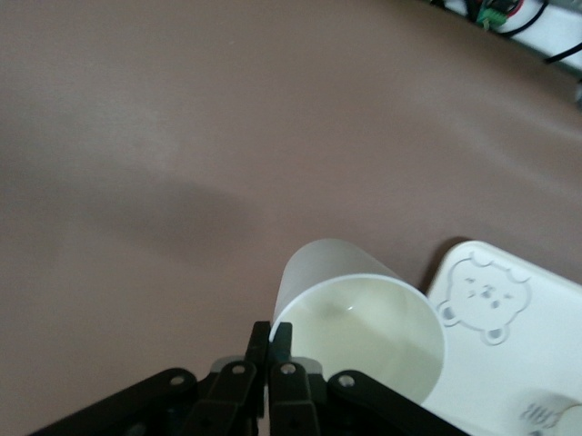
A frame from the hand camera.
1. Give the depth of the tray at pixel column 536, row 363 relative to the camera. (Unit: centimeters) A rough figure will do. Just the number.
41
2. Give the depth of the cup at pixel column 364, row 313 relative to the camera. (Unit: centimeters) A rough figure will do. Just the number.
23
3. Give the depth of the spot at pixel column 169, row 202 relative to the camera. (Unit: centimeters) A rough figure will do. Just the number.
37
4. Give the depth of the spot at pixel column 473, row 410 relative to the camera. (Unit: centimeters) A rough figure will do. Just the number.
41
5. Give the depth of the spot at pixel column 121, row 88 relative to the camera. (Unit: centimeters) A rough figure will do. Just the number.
35
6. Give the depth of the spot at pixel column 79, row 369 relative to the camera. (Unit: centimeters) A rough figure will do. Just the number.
38
